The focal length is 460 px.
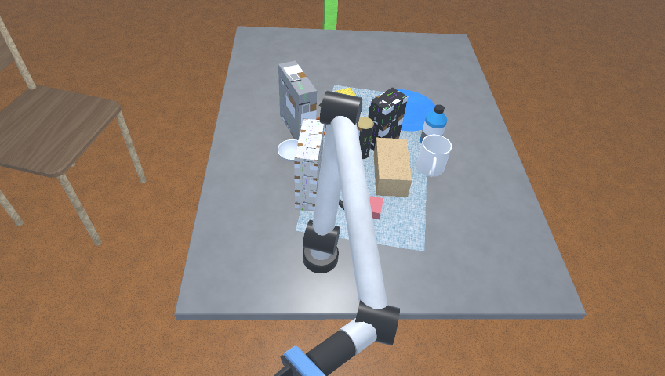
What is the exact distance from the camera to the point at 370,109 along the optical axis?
1382 mm

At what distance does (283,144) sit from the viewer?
144.0 cm

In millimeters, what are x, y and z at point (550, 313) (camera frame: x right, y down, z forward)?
(534, 308, 1122)

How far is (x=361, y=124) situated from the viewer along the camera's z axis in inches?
53.19

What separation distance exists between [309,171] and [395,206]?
29.9 centimetres

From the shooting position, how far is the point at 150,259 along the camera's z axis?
1.935 metres

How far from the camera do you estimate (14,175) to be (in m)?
2.204

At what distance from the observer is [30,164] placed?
164.1cm

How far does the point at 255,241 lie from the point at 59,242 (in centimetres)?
122.6

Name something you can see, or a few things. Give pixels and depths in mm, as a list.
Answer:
- block (376, 206): 1284 mm
- box (387, 114): 1356 mm
- bowl (288, 150): 1449 mm

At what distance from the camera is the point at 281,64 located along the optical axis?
1416mm

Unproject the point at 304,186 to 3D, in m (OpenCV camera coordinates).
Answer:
(-0.074, -0.005, 1.217)

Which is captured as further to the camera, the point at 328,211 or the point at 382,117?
the point at 382,117

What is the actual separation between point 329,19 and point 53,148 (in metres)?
1.529

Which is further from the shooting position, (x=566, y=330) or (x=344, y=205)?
(x=566, y=330)

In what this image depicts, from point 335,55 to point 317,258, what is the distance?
3.258ft

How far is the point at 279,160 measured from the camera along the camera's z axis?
142.2cm

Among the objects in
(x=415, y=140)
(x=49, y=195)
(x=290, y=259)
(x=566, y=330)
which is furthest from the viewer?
(x=49, y=195)
